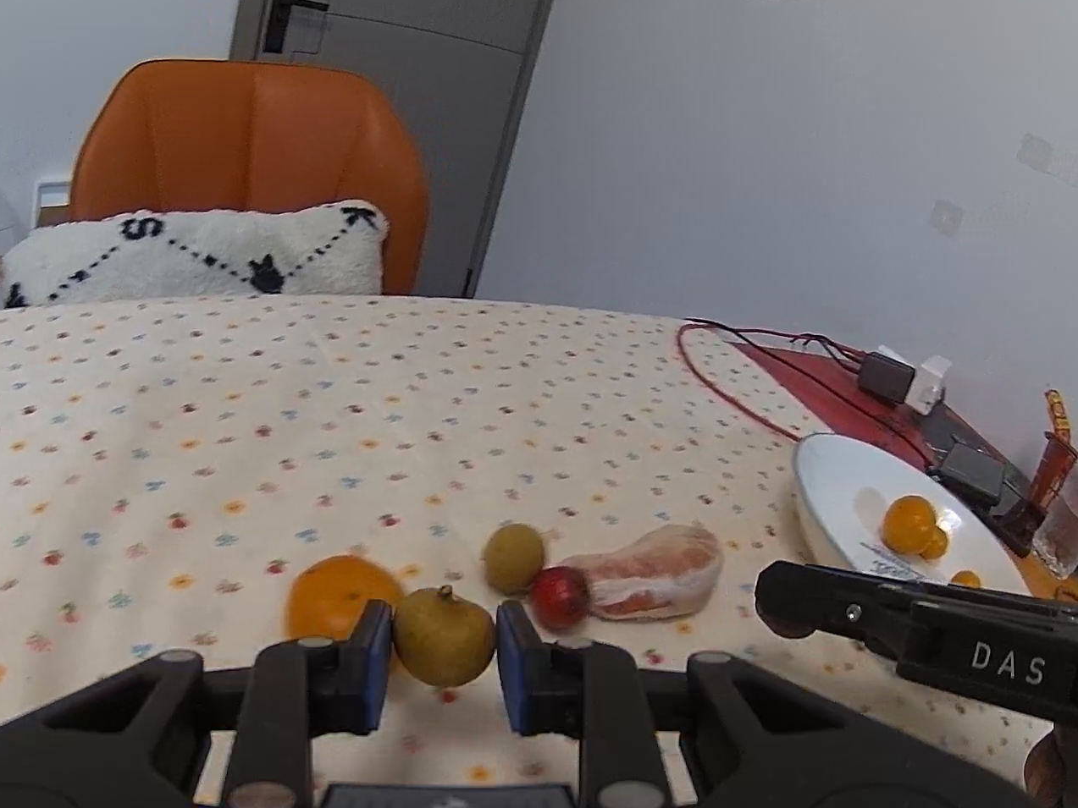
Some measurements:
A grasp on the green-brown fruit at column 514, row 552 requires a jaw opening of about 2.3 centimetres.
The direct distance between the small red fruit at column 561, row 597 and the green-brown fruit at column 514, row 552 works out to 2.6 centimetres.
